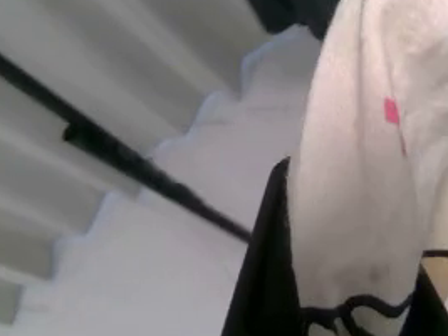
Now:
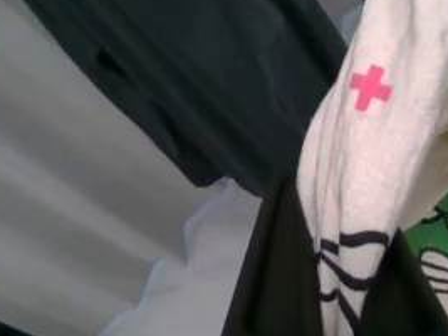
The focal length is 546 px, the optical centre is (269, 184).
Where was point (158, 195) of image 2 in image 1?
[222, 26]
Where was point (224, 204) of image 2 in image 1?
[286, 43]
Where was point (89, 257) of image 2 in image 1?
[147, 77]
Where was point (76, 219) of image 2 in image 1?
[139, 35]
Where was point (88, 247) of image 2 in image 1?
[147, 67]
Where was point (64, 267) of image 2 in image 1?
[122, 83]
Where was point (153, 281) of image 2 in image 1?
[204, 112]
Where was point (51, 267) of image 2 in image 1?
[110, 80]
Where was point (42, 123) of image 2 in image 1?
out of view
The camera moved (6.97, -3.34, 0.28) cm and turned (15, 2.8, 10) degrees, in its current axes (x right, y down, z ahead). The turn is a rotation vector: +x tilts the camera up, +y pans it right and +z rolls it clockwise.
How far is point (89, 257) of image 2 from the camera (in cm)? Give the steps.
In image 1: (147, 77)
Lens distortion: small
Without the rotation = (147, 77) rotated by (-15, -2.8, -10) degrees = (116, 245)
Parallax in x = 116 - 89 = 27 px
Pixels from centre = 116 - 269 = -153 px
Depth = (focal length * move right - pixels from centre * move ahead) / parallax = (546 * 6.97 - (-153) * 0.28) / 27 = (3805.62 - (-42.84)) / 27 = 3848.46 / 27 = 142.5 cm
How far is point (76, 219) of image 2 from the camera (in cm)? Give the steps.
In image 1: (139, 35)
Lens distortion: small
Without the rotation = (139, 35) rotated by (-15, -2.8, -10) degrees = (104, 206)
Parallax in x = 104 - 76 = 28 px
Pixels from centre = 104 - 269 = -165 px
Depth = (focal length * move right - pixels from centre * move ahead) / parallax = (546 * 6.97 - (-165) * 0.28) / 28 = (3805.62 - (-46.2)) / 28 = 3851.82 / 28 = 137.6 cm
